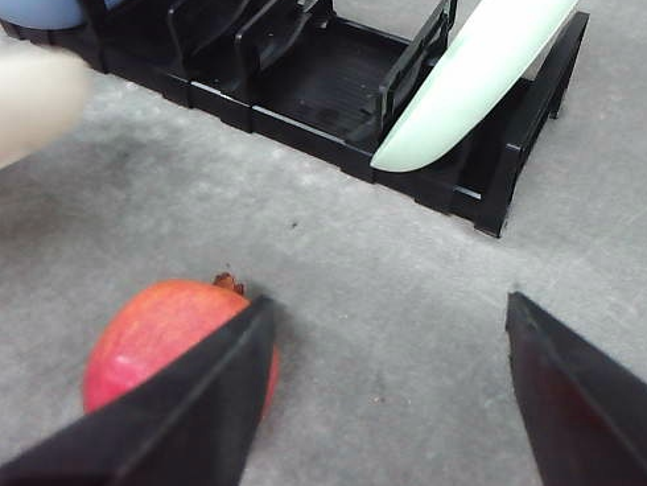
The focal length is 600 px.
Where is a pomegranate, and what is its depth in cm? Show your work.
Pixel: (172, 314)
Edge pixels: (83, 378), (228, 274)
Apparent size = √((228 - 83)² + (378 - 274)²) = 178 px
True size ≈ 7.5 cm
Distance = focal length · true size / apparent size = 600 · 7.5 / 178 = 25.3 cm
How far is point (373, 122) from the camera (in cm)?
36.9
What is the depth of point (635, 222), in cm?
35.2
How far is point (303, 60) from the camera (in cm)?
42.8
